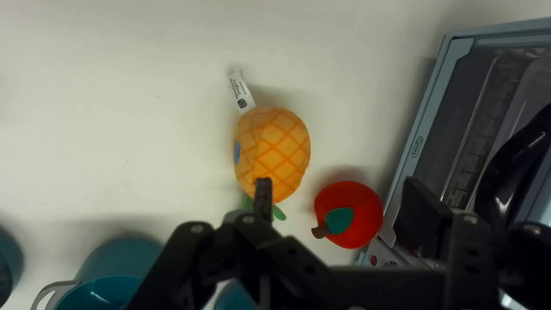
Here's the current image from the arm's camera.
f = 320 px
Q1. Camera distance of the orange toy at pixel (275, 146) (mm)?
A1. 260 millimeters.

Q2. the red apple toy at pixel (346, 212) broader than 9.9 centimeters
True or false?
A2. False.

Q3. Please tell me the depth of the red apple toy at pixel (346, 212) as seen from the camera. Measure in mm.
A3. 328 millimeters.

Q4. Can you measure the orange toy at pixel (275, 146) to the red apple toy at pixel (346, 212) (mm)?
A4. 120 millimeters.

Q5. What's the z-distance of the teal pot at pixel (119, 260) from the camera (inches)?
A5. 12.5 inches.

